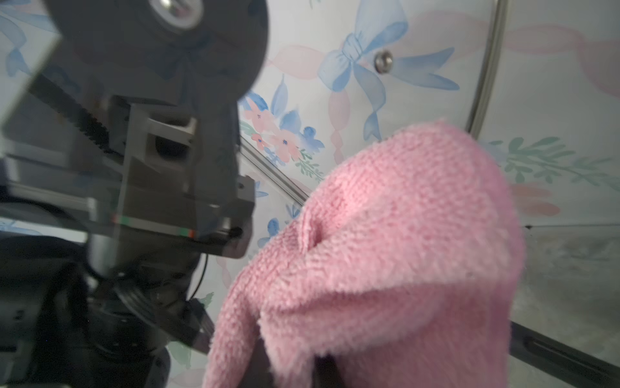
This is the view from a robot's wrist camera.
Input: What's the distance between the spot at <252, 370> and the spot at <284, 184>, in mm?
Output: 623 mm
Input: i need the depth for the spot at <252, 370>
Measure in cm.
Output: 6.3 cm
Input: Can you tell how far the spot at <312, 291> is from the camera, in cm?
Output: 6.9 cm
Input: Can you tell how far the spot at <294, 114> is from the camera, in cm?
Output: 45.9 cm
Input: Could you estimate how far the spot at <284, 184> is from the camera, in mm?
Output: 681 mm
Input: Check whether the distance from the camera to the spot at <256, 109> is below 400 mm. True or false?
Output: False
